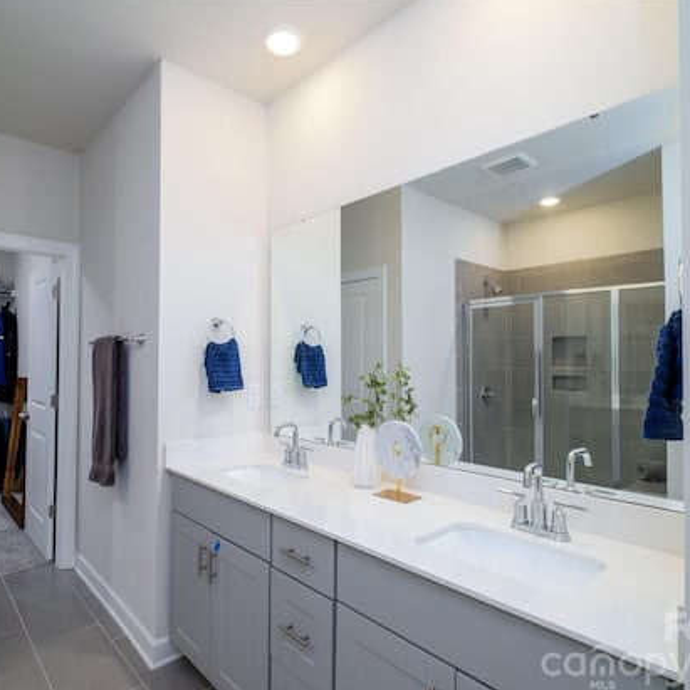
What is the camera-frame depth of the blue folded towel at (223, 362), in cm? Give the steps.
Edge pixels: (219, 342), (226, 392)
Physical span across the view ≈ 24.4 cm
Span in pixels = √((226 - 219)² + (392 - 342)²) = 50 px
Focal length ≈ 470 px
Depth = focal length · physical span / span in pixels = 470 · 24.4 / 50 = 229.4 cm
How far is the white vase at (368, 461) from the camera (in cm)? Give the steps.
Edge pixels: (366, 425), (366, 488)
Physical span across the view ≈ 24.8 cm
Span in pixels = 488 - 425 = 63 px
Depth = focal length · physical span / span in pixels = 470 · 24.8 / 63 = 185.0 cm
